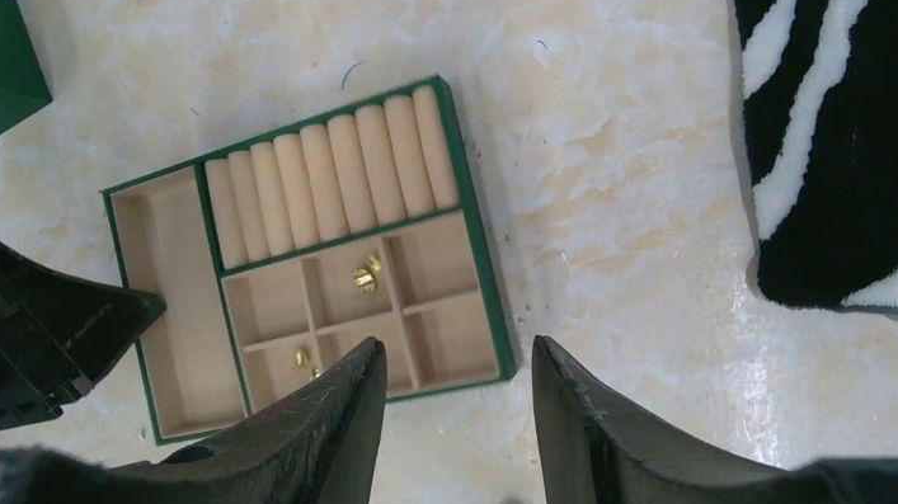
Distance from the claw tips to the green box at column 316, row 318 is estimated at 0.173 m.
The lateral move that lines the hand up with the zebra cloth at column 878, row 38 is 0.164 m to the right.
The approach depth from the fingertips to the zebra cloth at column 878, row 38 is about 0.126 m.
